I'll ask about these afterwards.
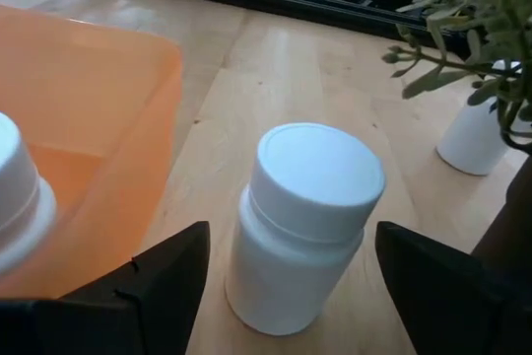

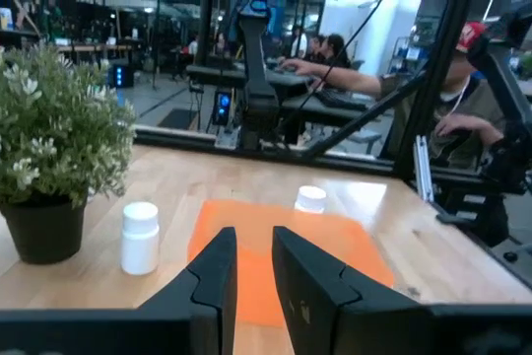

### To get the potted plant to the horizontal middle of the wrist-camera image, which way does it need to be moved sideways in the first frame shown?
Left.

